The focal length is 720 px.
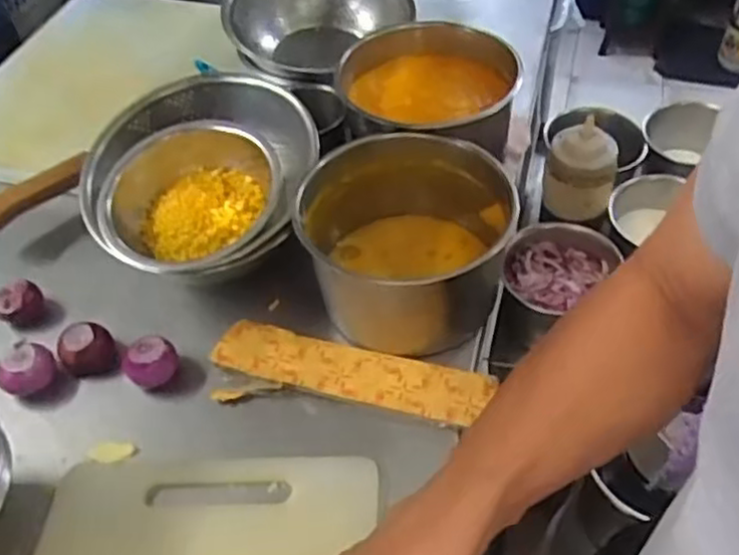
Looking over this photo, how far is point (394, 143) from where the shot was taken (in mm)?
698

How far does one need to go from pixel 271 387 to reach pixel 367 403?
0.09m

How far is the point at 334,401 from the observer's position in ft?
2.08

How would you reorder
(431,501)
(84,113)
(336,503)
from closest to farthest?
(431,501) → (336,503) → (84,113)

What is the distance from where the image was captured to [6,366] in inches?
25.53

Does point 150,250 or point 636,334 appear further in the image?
point 150,250

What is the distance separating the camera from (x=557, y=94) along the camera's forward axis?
240.1 centimetres

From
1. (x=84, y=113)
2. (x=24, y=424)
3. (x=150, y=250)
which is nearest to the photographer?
(x=24, y=424)

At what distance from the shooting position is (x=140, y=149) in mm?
712

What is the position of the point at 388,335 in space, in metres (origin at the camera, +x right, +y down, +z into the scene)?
(0.017, 0.053, 0.664)

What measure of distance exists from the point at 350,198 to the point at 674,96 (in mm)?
1948

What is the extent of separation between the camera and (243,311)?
2.361ft

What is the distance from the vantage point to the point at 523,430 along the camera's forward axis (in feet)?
1.24

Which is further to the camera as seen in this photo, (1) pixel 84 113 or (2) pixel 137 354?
(1) pixel 84 113

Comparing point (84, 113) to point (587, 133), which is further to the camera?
point (84, 113)

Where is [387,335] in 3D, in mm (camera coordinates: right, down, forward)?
(17, 53, 664)

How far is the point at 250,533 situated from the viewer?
1.841 ft

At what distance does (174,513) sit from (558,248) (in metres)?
0.46

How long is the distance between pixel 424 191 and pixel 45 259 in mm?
399

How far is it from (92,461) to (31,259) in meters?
0.26

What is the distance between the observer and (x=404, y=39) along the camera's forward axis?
811 millimetres

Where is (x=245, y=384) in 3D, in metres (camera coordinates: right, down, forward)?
(-0.110, 0.095, 0.652)

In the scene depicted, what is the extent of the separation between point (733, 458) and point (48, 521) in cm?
52.9
